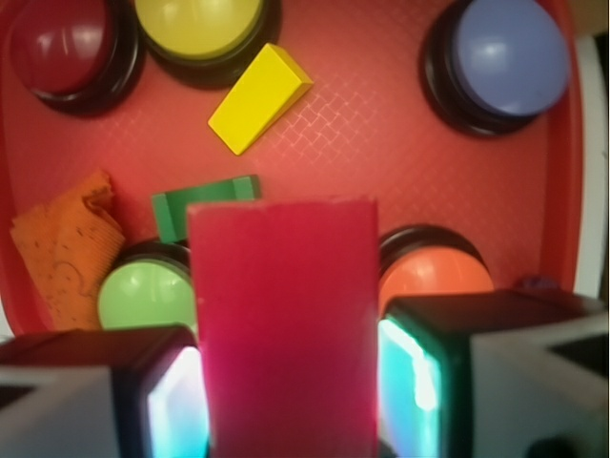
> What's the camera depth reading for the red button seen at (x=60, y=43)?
The camera is 0.163 meters from the red button seen at (x=60, y=43).
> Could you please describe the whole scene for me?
A gripper holds a red block over a red tray. In the tray are several round, dome-topped buttons with black bases, in dark red, yellow, blue, light green and orange. There are also a yellow block, a green block and a crumpled orange cloth.
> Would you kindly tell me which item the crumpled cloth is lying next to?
The crumpled orange cloth is next to the light green button.
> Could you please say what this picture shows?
The picture shows a close view from above of a gripper holding a red block over a tray of colourful buttons and small objects.
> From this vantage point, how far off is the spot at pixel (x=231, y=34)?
That's 0.159 meters.
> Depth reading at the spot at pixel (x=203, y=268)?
Close to 0.065 meters.
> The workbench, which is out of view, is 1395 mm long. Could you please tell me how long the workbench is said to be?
The workbench is said to be 1395 mm long.
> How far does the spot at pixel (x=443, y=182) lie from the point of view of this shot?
The spot at pixel (x=443, y=182) sits about 0.198 meters away.
